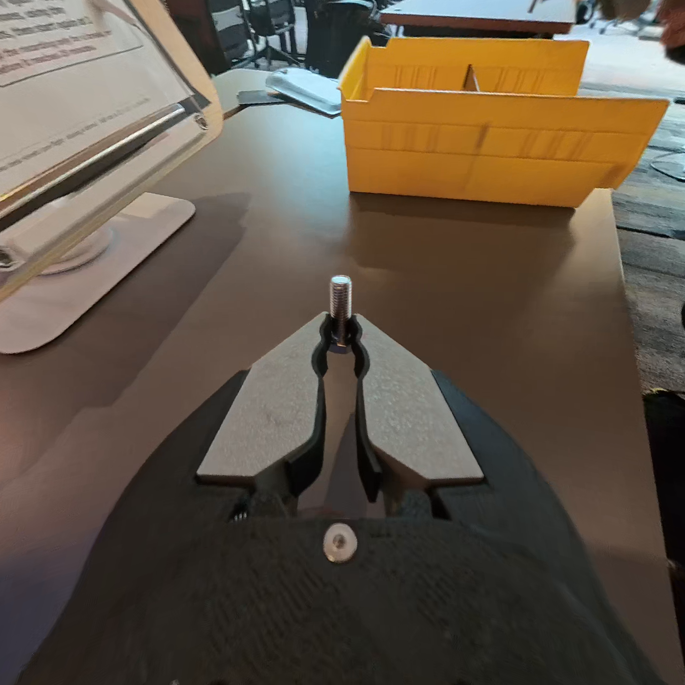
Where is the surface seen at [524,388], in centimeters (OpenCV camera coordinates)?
(12.9, 3.2, 20.3)

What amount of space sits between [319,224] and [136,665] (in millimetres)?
330

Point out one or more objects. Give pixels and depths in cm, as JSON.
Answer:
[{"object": "wooden document stand", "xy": [74, 130], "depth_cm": 19.1}, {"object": "silver bolt", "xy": [340, 302], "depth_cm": 12.8}, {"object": "yellow bin", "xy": [482, 148], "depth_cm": 28.7}, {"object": "brown table", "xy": [463, 296], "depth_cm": 25.4}]

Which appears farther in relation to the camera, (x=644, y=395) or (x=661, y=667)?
(x=644, y=395)

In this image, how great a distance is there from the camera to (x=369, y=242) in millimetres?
299

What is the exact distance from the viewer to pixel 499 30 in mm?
1144

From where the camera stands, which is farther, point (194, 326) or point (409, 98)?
point (409, 98)

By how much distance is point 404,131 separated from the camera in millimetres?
285

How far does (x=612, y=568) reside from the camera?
146 mm

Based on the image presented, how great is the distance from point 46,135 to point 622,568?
1.347 feet

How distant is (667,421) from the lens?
0.331 m

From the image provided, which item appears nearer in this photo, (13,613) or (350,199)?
(13,613)

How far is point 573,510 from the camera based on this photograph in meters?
0.161

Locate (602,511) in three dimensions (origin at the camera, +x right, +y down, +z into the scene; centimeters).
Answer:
(14.5, 9.4, 16.0)

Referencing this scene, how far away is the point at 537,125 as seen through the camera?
0.862ft

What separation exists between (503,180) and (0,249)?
16.02 inches

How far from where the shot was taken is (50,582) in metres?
0.146

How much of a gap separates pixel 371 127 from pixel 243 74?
576mm
